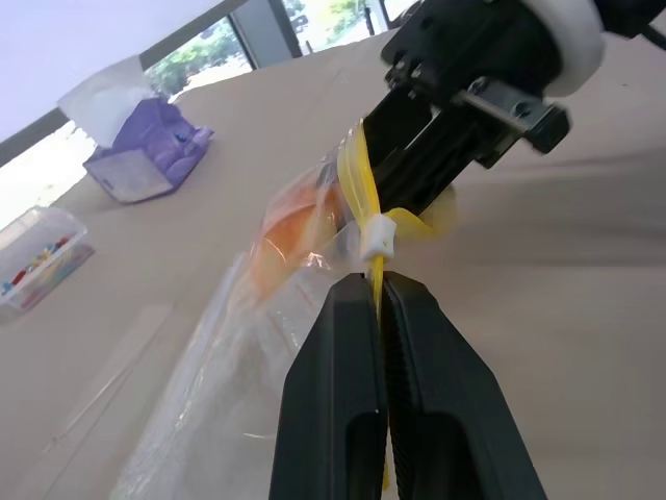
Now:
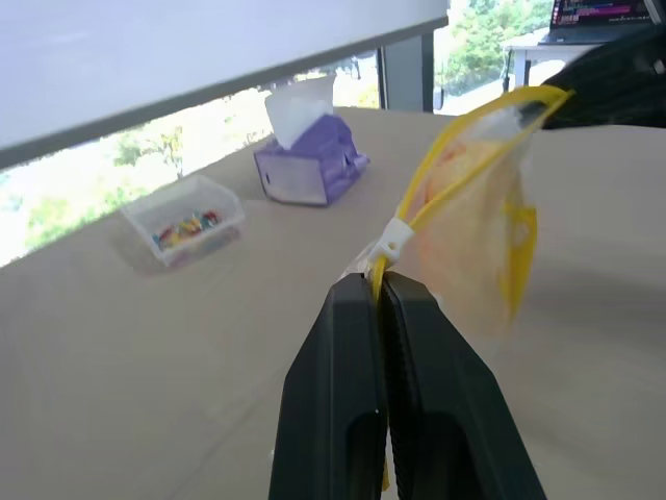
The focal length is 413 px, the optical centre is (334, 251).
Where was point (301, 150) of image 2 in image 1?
[122, 144]
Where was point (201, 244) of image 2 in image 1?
[51, 273]
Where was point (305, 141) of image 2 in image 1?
[125, 133]
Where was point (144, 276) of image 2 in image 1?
[1, 328]
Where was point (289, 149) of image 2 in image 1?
[111, 147]
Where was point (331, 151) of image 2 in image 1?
[156, 134]
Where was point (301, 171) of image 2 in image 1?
[132, 165]
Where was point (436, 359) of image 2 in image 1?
on the gripper
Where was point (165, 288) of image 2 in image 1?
[23, 331]
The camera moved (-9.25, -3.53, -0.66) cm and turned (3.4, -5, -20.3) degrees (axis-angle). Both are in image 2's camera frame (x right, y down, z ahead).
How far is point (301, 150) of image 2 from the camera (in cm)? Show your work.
In image 1: (122, 144)
Lens distortion: small
Without the rotation = (122, 144) rotated by (-3.4, 5, 20.3) degrees = (211, 116)
Shift in x = 211 - 301 = -90 px
Pixels from centre = 211 - 334 = -123 px
Depth = (focal length * move right - pixels from centre * move ahead) / shift = (413 * (-9.25) - (-123) * (-0.66)) / (-90) = (-3820.25 - 81.18) / (-90) = -3901.43 / (-90) = 43.3 cm
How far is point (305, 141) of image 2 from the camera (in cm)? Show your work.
In image 1: (125, 133)
Lens distortion: small
Without the rotation = (125, 133) rotated by (-3.4, 5, 20.3) degrees = (217, 107)
Shift in x = 217 - 305 = -88 px
Pixels from centre = 217 - 334 = -117 px
Depth = (focal length * move right - pixels from centre * move ahead) / shift = (413 * (-9.25) - (-117) * (-0.66)) / (-88) = (-3820.25 - 77.22) / (-88) = -3897.47 / (-88) = 44.3 cm
